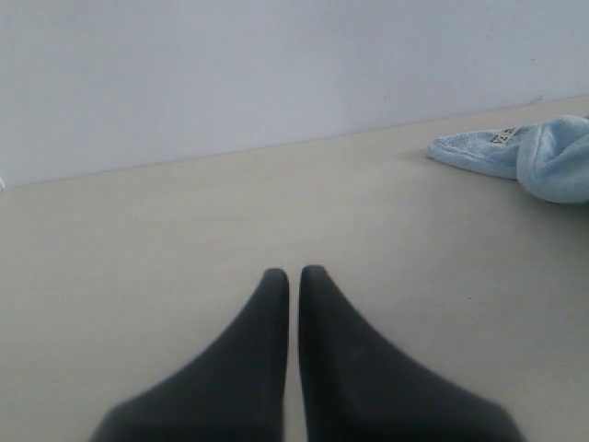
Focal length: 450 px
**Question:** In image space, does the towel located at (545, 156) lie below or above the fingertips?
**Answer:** The towel located at (545, 156) appears above the fingertips in the image.

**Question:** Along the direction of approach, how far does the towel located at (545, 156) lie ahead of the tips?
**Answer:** Still 35.4 centimetres.

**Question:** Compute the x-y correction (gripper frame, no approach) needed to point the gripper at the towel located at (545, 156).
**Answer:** Move 25.7 centimetres to the right and 5.0 centimetres down.

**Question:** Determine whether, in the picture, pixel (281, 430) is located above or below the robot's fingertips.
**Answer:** In the picture, pixel (281, 430) is below the robot's fingertips.

